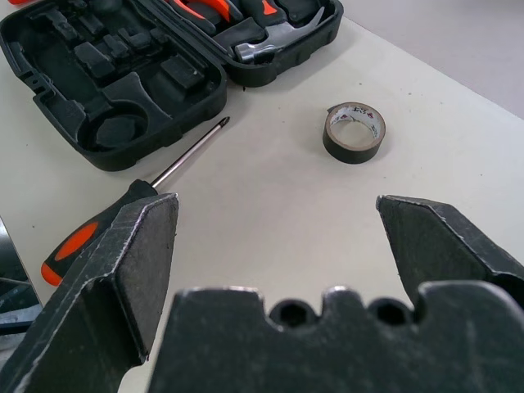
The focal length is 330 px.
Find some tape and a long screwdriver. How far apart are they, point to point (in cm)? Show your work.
Tape: pixel (359, 112), depth ~ 26.3 cm
Long screwdriver: pixel (55, 266), depth ~ 20.7 cm
Difference in the image plane ~ 24.0 cm
Depth difference = 26.3 - 20.7 = 5.6 cm
Total distance = sqrt(difference in the image plane**2 + depth difference**2) = sqrt(24.0**2 + 5.6**2) = 24.6 cm
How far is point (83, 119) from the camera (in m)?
0.267
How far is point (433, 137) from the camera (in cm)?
26.5
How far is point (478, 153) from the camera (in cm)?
25.4
